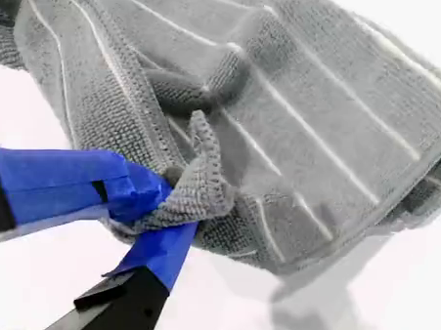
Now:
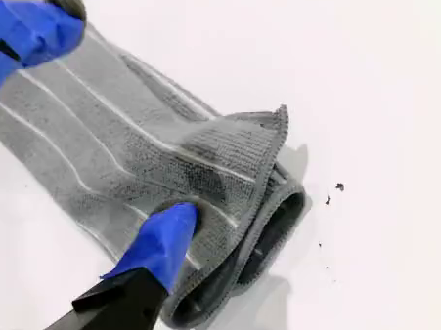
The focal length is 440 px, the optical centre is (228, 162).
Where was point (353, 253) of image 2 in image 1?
out of view
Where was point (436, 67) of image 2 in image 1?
out of view
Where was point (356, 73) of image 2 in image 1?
out of view
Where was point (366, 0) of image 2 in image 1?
out of view
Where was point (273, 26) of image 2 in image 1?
out of view
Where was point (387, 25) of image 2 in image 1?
out of view
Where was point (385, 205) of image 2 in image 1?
out of view
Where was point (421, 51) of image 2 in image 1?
out of view
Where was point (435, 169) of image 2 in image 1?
out of view
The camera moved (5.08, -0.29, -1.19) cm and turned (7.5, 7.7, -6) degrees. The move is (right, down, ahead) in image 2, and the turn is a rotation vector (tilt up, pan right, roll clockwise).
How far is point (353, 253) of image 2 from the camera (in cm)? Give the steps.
In image 1: out of view, so can't triangulate
Estimated depth: about 19.4 cm
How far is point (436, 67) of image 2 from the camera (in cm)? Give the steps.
In image 1: out of view, so can't triangulate
Estimated depth: about 18.3 cm
